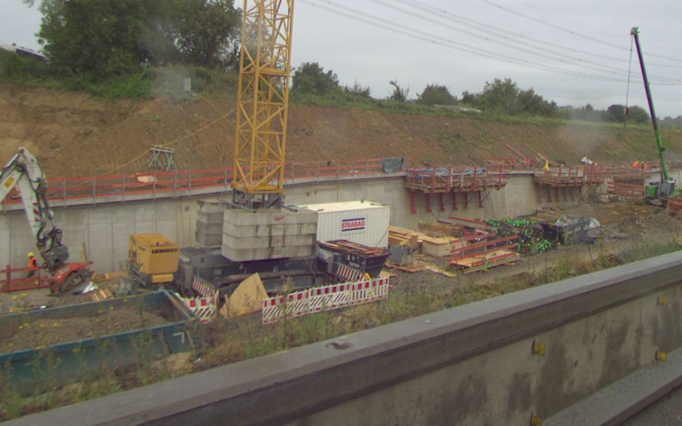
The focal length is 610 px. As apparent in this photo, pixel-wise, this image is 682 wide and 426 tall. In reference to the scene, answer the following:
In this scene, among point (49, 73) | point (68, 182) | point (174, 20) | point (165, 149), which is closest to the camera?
point (68, 182)

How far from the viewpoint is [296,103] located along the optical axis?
54693 millimetres

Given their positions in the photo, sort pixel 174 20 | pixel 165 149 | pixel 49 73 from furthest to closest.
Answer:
1. pixel 174 20
2. pixel 49 73
3. pixel 165 149

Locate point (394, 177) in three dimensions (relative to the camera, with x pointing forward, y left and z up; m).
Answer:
(48.74, -4.22, 2.69)

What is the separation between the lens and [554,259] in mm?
36692

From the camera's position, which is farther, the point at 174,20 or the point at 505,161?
the point at 174,20

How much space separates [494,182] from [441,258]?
1940 cm

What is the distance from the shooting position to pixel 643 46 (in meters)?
56.9

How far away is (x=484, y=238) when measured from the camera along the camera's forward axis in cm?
3989

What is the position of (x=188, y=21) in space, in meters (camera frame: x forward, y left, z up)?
(68.47, 17.56, 21.29)

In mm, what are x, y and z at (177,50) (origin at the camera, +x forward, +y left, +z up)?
(70637, 19479, 18575)

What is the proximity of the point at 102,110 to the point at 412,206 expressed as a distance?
26287 mm

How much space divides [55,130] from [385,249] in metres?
27.9

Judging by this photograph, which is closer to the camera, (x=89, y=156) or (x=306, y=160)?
(x=89, y=156)

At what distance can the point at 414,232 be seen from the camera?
41.4 m

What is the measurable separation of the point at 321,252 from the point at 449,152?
112 feet

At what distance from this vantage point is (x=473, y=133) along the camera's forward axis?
68463 millimetres

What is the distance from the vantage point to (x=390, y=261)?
3400 cm

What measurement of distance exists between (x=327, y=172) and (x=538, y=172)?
28.3 m

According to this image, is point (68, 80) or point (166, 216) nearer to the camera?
point (166, 216)

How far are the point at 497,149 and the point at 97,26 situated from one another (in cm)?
4265

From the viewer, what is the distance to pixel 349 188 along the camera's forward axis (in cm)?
4555

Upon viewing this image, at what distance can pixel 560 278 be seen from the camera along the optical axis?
105 feet
